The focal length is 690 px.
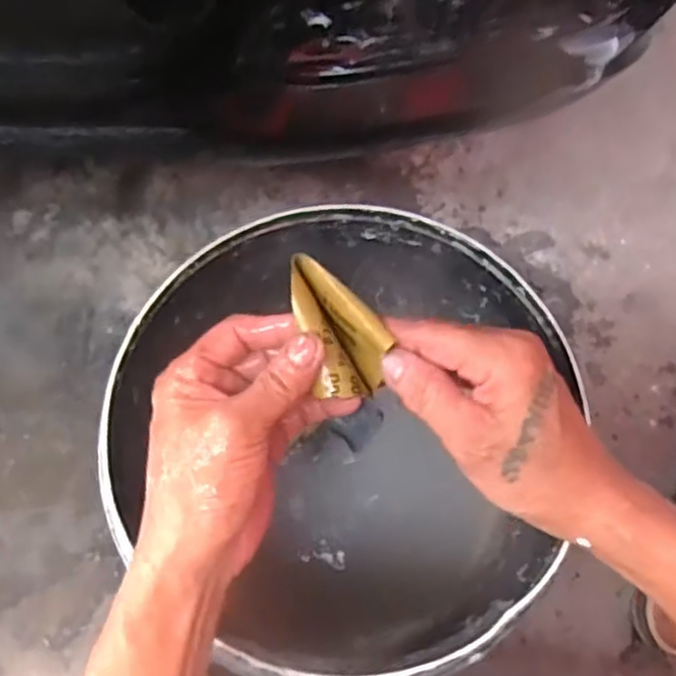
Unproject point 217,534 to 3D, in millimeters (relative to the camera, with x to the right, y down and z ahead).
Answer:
(-55, 90, 316)

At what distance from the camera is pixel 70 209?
875 millimetres

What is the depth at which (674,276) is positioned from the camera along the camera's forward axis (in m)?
0.874

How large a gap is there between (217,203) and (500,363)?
64.0cm

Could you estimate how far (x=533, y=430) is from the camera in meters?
0.311

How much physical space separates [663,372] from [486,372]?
0.604 m

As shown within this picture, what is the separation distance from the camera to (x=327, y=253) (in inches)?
20.78

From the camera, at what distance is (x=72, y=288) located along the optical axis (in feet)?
2.746

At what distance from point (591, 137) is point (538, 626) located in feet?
2.026

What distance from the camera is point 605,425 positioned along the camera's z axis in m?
0.773

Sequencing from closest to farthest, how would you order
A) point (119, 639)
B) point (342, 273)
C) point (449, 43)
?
point (119, 639) → point (449, 43) → point (342, 273)

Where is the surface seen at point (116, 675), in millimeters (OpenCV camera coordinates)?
(-93, 142, 290)

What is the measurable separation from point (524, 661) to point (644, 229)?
550 millimetres

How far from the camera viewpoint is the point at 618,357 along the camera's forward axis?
826 mm

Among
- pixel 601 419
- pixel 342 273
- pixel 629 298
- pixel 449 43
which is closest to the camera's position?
pixel 449 43

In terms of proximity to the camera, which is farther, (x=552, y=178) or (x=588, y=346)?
(x=552, y=178)

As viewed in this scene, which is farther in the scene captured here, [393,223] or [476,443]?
[393,223]

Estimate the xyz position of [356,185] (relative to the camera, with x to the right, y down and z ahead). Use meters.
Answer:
(0.024, -0.198, 0.898)

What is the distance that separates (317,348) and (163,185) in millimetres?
620

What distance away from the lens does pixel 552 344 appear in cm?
46.3

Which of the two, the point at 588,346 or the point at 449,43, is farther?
the point at 588,346

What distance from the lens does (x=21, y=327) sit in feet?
2.679

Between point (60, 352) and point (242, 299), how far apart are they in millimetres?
394
